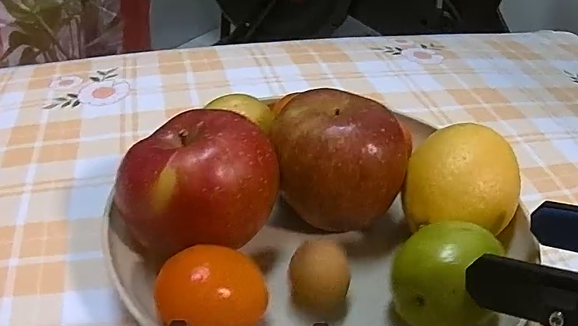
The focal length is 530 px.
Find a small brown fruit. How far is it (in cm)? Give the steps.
Pixel: (318, 274)
Edges: (288, 280), (350, 280)
Size in pixels = 350 - 288 = 62 px
Real size ≈ 2.5 cm
Distance from the camera = focal length · real size / size in pixels = 530 · 2.5 / 62 = 21.4 cm
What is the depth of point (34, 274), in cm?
23.4
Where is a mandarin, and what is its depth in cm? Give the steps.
Pixel: (210, 289)
Edges: (153, 294), (268, 294)
Size in pixels = 268 - 153 = 115 px
Real size ≈ 4.3 cm
Distance from the camera = focal length · real size / size in pixels = 530 · 4.3 / 115 = 19.8 cm
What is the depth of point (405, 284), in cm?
19.2
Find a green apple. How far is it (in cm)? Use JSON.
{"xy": [433, 282], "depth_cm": 18.4}
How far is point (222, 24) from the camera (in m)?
1.581
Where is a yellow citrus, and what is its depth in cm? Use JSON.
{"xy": [460, 176], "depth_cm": 21.4}
